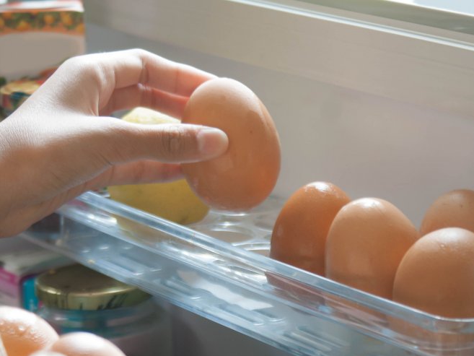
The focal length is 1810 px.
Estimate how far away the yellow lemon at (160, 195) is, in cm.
82.5
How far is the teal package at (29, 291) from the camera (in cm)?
96.4
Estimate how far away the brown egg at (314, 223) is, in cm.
73.7
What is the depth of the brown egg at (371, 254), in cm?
70.3
